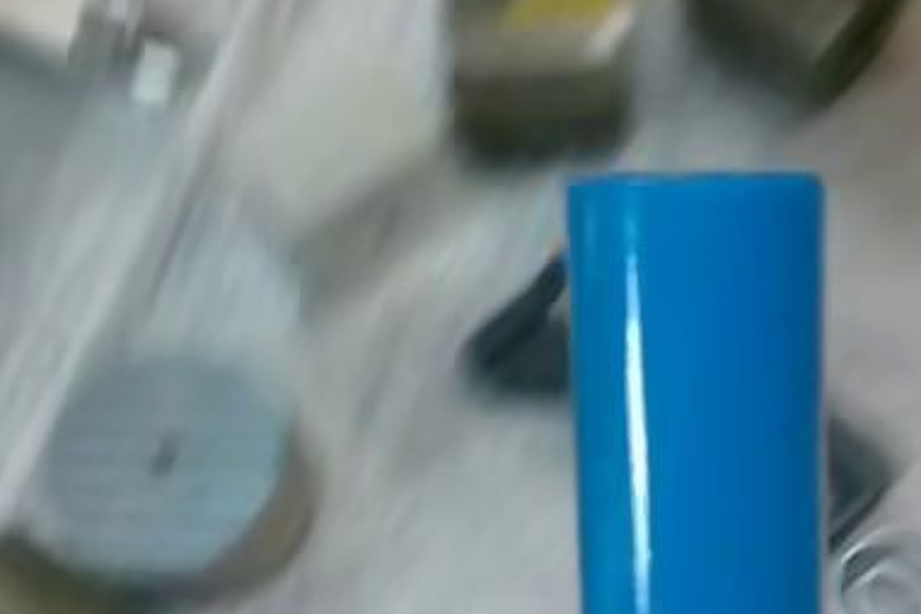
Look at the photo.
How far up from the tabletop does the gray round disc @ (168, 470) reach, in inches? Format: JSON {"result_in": 1.1}
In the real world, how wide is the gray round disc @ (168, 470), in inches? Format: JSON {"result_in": 2.0}
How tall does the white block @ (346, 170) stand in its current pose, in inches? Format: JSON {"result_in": 1.4}
